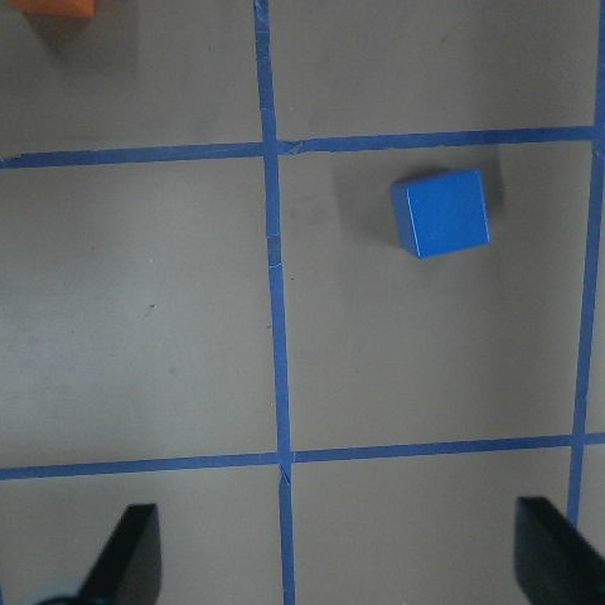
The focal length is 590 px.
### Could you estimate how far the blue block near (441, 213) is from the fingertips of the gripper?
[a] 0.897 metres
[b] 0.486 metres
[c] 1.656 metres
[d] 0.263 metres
[d] 0.263 metres

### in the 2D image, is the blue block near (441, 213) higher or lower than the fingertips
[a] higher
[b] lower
[a] higher

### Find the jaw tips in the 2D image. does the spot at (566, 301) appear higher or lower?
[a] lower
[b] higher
[b] higher

